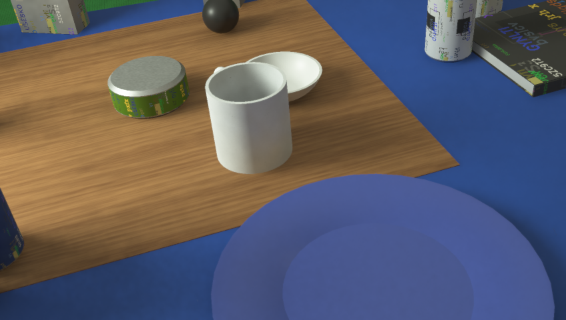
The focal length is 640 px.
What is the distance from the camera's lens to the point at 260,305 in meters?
0.456

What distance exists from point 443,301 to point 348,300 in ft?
0.220

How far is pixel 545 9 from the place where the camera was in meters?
0.789

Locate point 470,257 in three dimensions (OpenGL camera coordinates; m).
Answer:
(0.142, -0.073, -0.482)

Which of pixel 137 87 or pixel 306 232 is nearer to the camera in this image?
pixel 306 232

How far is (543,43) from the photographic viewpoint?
721mm

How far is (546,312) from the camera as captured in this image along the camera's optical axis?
426mm

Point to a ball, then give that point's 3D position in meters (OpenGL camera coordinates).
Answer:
(220, 15), at (-0.079, 0.182, -0.804)

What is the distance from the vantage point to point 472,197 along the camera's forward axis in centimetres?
52.3

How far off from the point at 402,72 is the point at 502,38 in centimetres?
12.7

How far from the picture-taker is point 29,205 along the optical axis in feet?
1.914

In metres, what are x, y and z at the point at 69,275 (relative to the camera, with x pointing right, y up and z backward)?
(-0.171, -0.093, -0.509)

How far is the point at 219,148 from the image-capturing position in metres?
0.597

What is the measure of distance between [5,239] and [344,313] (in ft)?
0.898

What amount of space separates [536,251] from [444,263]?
0.075m

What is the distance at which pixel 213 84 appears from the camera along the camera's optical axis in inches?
23.31

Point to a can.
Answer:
(149, 87)

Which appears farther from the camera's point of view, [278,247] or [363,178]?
[363,178]

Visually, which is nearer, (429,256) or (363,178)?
(429,256)

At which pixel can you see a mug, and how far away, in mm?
[249, 123], 560 mm
